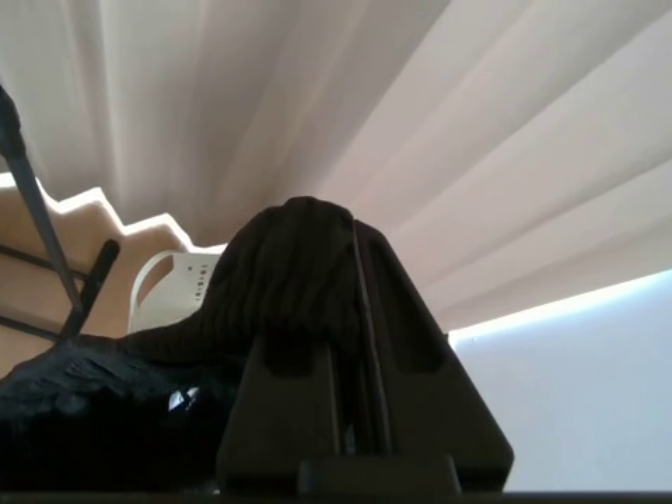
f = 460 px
- How much further away from here is pixel (x=493, y=291) than pixel (x=549, y=438) in m? Roughly is fine.
- 0.20 m
- How far does the camera sit from pixel (x=510, y=422) in m? Roughly is fine.
- 1.13 m
- Depth reading at pixel (x=114, y=252) in m? Roughly is fine.
- 1.21 m
- How much is the distance from pixel (x=493, y=291) to pixel (x=107, y=328) in m? Roughly is fine.
- 1.00 m
